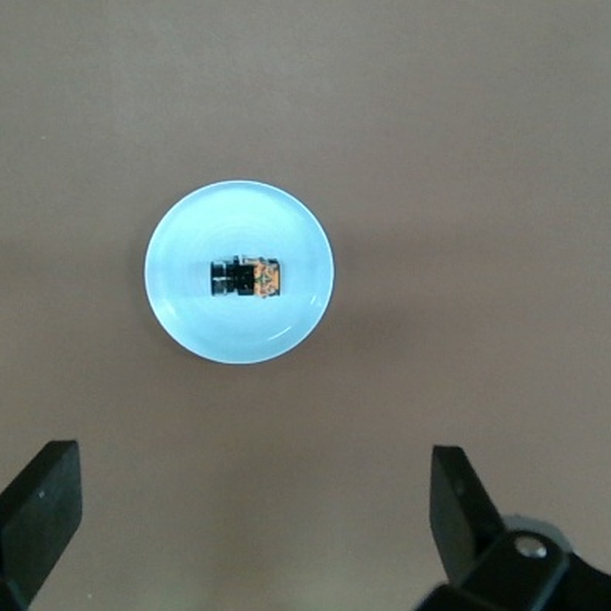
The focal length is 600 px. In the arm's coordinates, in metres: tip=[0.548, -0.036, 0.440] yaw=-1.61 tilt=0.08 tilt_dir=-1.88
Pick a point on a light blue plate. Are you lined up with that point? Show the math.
Light blue plate: pixel (237, 217)
Spot straight below the gripper: (252, 242)
Offset right in the picture ≈ -0.014 m
Offset up in the picture ≈ 0.025 m
Picture right, in the arm's axes = (cos(yaw), sin(yaw)) = (cos(-1.61), sin(-1.61)) = (-0.039, -0.999)
Picture up, in the arm's axes = (-sin(yaw), cos(yaw)) = (0.999, -0.039)
Move = offset right × picture right + offset up × picture up = -0.014 × (-0.039, -0.999) + 0.025 × (0.999, -0.039) = (0.026, 0.013) m
Target = tip + move = (0.548, -0.036) + (0.026, 0.013) = (0.574, -0.023) m
Length of the move = √(0.026² + 0.013²) = 0.029 m
Lined up (within 0.02 m)? 0.029 ≥ 0.02, so no
